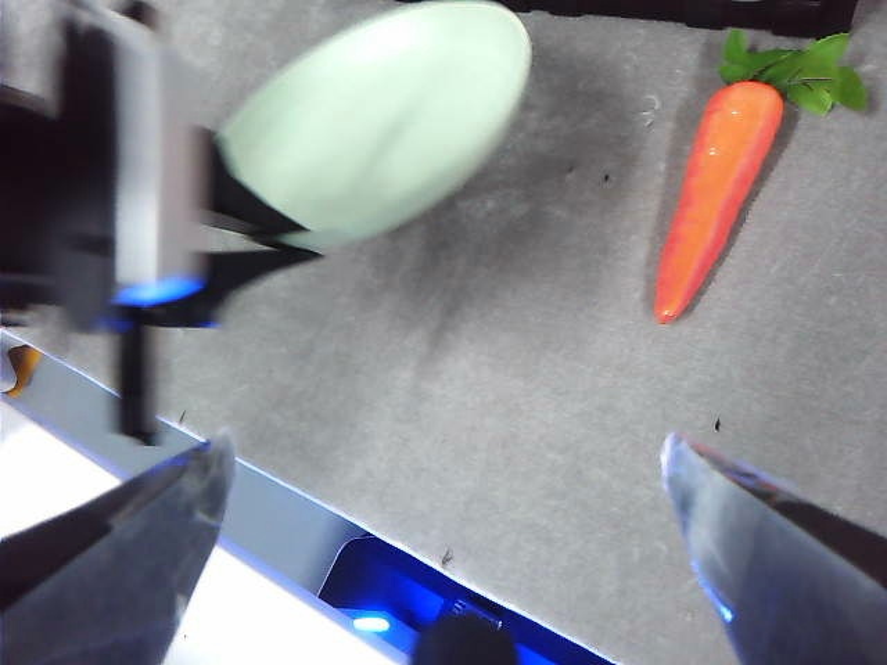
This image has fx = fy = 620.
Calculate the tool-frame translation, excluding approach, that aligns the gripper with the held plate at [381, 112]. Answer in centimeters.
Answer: Move 4.2 centimeters to the left and 5.9 centimeters up.
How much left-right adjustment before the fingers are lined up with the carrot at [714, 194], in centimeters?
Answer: Roughly 14.0 centimeters to the right.
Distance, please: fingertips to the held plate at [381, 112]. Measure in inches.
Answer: roughly 11.2 inches
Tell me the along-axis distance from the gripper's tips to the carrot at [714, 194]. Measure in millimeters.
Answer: 224 millimeters along the approach axis.
